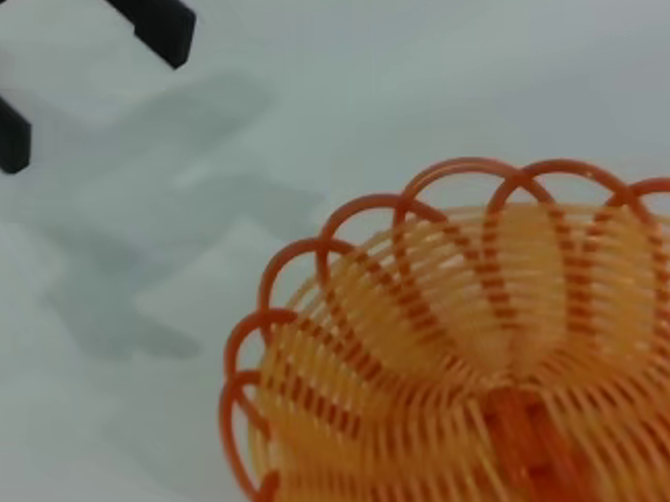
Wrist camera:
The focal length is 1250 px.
What's the distance from my viewpoint to the spot at pixel (123, 87) in mm? Number only.
Answer:
553
is the spot at pixel (149, 292) closer than 300 mm to the camera
Answer:
No
Is the spot at pixel (147, 205) nearer to the point the photo was taken from than the spot at pixel (42, 443)?
Answer:
No
